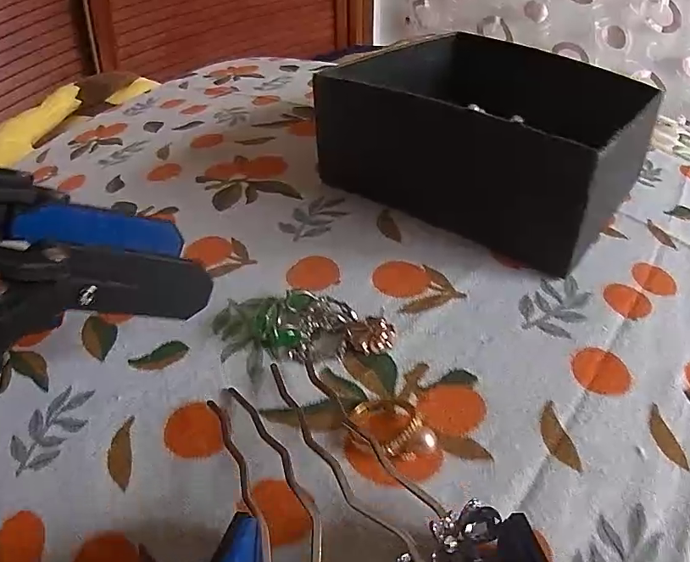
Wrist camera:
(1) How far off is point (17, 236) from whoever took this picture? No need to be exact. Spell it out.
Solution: One hundred forty-eight millimetres
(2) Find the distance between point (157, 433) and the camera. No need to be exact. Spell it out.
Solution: One hundred forty-six millimetres
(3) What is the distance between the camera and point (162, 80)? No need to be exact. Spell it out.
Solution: Nine hundred forty-nine millimetres
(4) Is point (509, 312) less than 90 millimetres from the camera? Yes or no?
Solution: No
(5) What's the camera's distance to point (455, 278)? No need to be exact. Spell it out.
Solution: One hundred ninety-four millimetres
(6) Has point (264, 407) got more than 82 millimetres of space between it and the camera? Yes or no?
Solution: Yes
